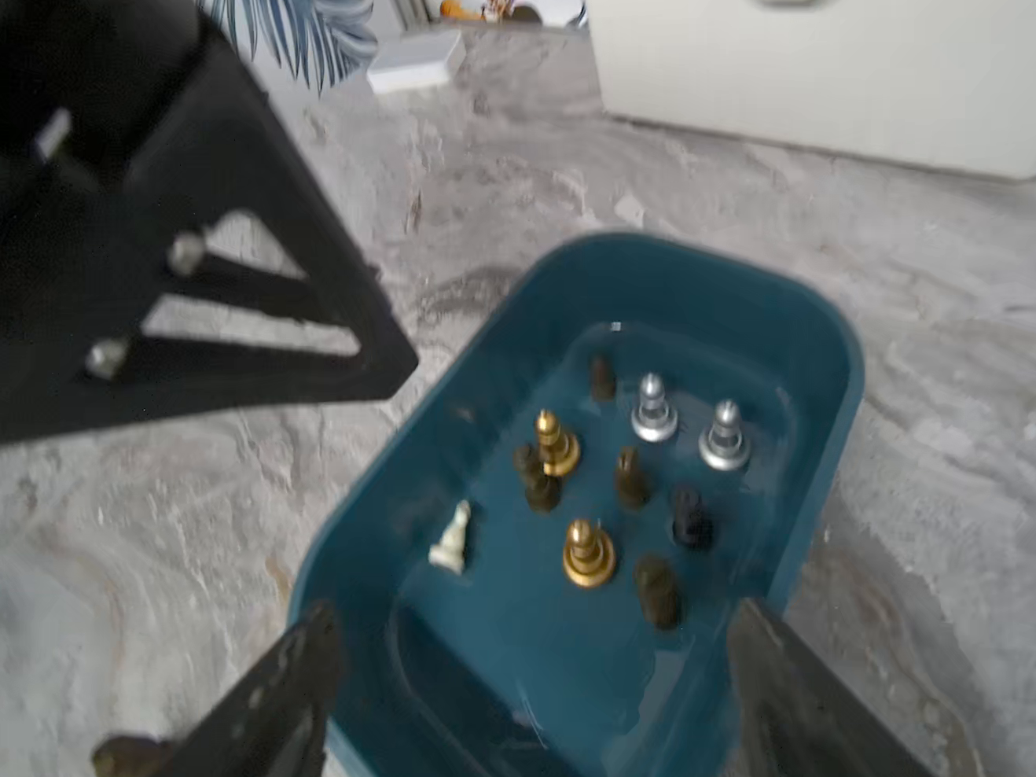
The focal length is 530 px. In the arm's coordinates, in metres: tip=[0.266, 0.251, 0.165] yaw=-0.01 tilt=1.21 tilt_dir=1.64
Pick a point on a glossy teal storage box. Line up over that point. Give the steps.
Glossy teal storage box: pixel (512, 697)
Spot straight below the gripper: (620, 745)
Error right in the image ≈ -0.044 m
Error up in the image ≈ 0.016 m
Image right, in the arm's axes = (cos(yaw), sin(yaw)) = (cos(-0.01), sin(-0.01)) = (1.000, -0.010)
Image up, in the arm's axes = (-sin(yaw), cos(yaw)) = (0.010, 1.000)
Move = error right × image right + error up × image up = -0.044 × (1.000, -0.010) + 0.016 × (0.010, 1.000) = (-0.044, 0.016) m
New position = tip + move = (0.266, 0.251) + (-0.044, 0.016) = (0.222, 0.267) m
Length of the move = √((-0.044)² + 0.016²) = 0.047 m
Already lined up (within 0.02 m)? 0.047 ≥ 0.02, so no
